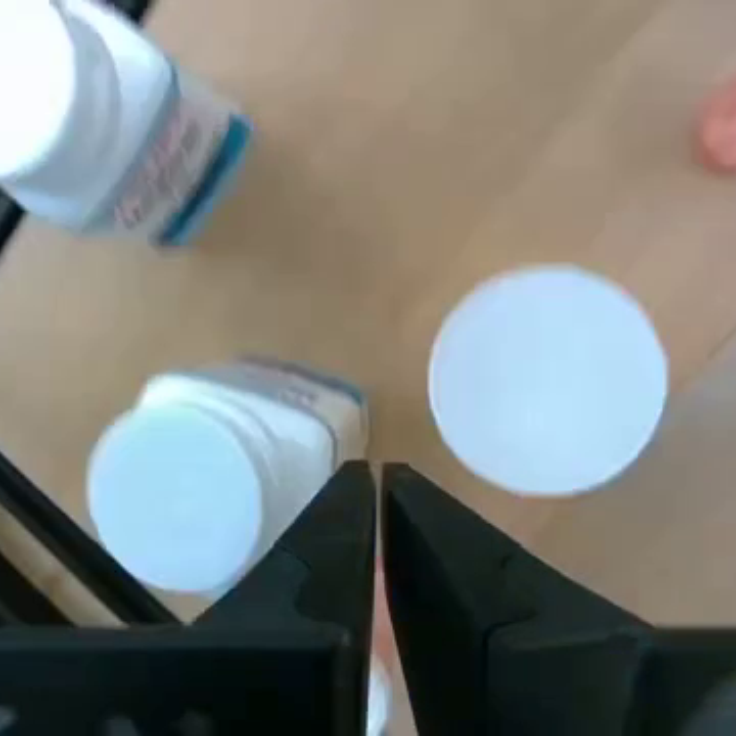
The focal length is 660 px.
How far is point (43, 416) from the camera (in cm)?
23.4
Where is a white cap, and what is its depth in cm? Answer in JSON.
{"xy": [548, 369], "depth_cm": 12.8}
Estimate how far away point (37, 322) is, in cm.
22.9
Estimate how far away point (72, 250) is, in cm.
22.3
